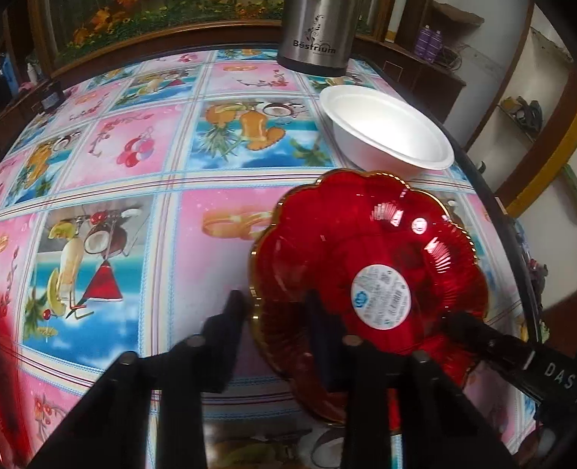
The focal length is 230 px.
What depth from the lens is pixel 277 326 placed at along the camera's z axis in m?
0.099

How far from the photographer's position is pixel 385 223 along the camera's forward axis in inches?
6.19

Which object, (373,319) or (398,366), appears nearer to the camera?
(398,366)

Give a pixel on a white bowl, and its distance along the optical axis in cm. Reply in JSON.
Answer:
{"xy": [387, 128], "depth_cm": 21.6}

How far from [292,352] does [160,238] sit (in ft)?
0.353

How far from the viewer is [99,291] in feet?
0.362

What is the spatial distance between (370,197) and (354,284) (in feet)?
0.196

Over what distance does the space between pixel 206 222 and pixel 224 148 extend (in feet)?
0.251

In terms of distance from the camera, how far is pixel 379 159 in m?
0.154

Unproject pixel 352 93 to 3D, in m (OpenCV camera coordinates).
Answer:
(0.067, -0.142, 0.201)

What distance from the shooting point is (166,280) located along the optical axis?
0.404 feet

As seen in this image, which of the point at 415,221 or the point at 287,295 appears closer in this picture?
the point at 287,295

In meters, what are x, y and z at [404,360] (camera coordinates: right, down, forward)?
(0.045, 0.047, 0.071)

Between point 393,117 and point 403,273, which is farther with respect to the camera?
point 393,117

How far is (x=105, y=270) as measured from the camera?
0.118 m

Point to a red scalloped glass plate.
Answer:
[360, 245]

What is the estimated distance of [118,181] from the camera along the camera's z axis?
15.5 centimetres

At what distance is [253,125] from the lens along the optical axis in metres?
0.210

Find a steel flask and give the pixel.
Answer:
(315, 25)

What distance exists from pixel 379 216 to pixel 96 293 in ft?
0.653
